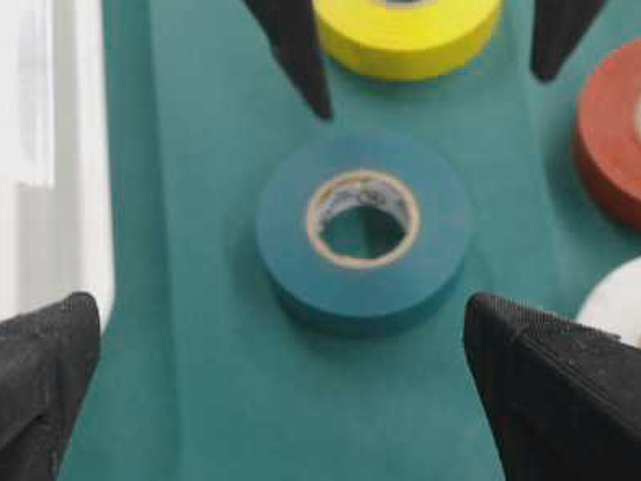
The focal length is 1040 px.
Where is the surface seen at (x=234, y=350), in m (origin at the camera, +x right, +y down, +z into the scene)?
(-0.028, 0.037, 0.343)

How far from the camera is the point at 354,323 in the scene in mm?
332

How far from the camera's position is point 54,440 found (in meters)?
0.143

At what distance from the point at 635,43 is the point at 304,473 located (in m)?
0.189

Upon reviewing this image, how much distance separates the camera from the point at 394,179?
35.2 centimetres

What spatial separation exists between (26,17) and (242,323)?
162 millimetres

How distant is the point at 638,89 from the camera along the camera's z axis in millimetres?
364

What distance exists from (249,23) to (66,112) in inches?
3.14

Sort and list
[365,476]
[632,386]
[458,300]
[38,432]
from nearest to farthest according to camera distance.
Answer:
1. [632,386]
2. [38,432]
3. [365,476]
4. [458,300]

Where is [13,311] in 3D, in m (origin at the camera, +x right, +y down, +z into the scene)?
(-0.105, 0.024, 0.353)

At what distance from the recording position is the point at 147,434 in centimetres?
33.1

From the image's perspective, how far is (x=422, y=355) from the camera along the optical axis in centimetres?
34.0

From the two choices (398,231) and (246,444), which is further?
(398,231)

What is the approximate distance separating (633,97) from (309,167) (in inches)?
4.45

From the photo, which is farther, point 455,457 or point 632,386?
point 455,457

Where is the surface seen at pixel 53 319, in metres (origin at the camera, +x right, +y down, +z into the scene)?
(-0.037, 0.011, 0.143)

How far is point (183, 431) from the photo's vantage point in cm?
33.1

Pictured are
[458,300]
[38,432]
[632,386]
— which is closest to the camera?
[632,386]

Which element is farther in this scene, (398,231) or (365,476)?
(398,231)

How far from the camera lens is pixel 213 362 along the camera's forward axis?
1.121ft

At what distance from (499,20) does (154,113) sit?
136 mm

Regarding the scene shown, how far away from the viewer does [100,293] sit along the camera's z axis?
31.0 cm

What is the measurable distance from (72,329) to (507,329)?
0.203ft
